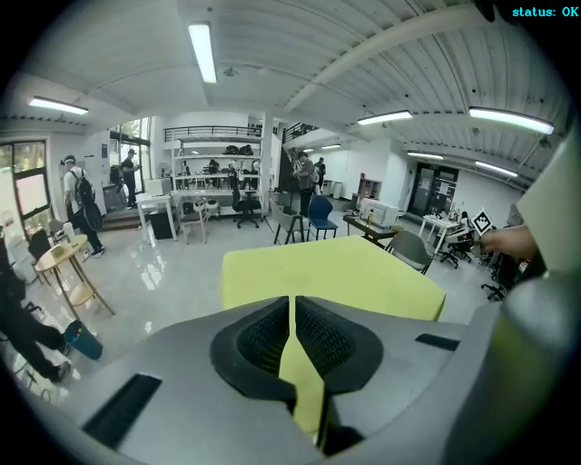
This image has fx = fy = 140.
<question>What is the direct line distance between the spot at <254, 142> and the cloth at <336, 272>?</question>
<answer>4.05 m</answer>
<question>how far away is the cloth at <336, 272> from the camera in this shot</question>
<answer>0.58 m</answer>
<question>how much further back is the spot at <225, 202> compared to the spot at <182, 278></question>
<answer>2.27 m</answer>
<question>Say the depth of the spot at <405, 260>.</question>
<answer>1.38 m</answer>
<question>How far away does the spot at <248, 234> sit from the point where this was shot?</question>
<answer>2.82 m</answer>
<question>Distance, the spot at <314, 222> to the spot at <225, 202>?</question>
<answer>2.78 m</answer>
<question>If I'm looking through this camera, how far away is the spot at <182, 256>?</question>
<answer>1.91 m</answer>
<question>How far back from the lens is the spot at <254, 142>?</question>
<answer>3.40 m</answer>
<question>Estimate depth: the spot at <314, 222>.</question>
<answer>2.42 m</answer>
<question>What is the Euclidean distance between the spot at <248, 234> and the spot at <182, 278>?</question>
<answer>1.52 m</answer>
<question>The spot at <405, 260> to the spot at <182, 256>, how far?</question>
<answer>3.20 m</answer>
